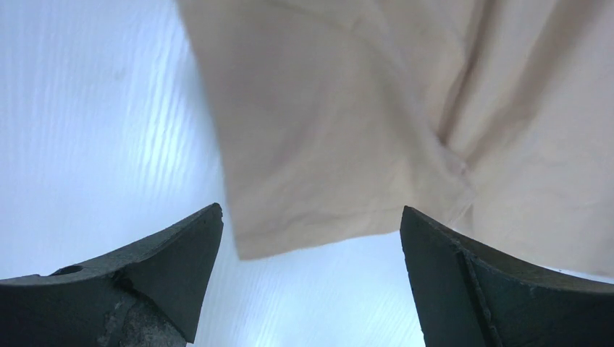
> How far is pixel column 292, row 142 away from pixel column 80, row 136 (mm)? A rough figure will do.
131
> pixel column 80, row 136 further from lens than pixel column 412, row 191
Write 1 for yes and 0 for no.
0
> When you look at this photo, can you tell me which of the two, pixel column 73, row 134 or pixel column 581, row 254, is positioned farther away from the camera that took it?
pixel column 581, row 254
> Need depth of pixel column 397, row 98 from the camera. (Unit: mm) A rough figure will do.
226
